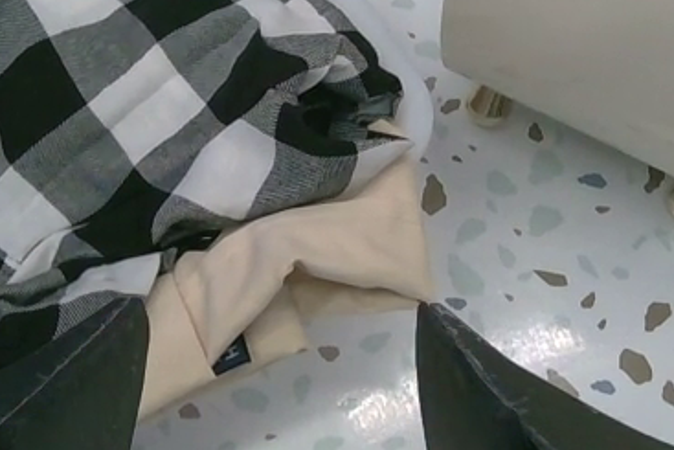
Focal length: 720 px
Query: Relative to the TCP, is the checked cloth at [19, 72] off to the right? Write 1 for yes and 0 for no.
Result: 0
Query: Along the approach vector, what's the offset from the TCP to the checked cloth at [19, 72]? Tell me briefly.
Result: About 16.5 cm, forward only.
